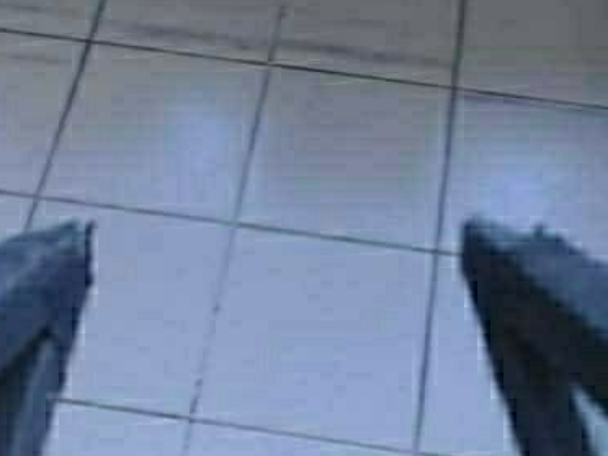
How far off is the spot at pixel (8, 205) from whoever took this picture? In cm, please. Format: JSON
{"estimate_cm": 147.3}
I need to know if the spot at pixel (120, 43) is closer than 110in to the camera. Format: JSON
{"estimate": true}
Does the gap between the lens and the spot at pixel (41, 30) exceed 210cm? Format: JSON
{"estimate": false}
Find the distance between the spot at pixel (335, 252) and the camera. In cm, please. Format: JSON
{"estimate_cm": 145.5}
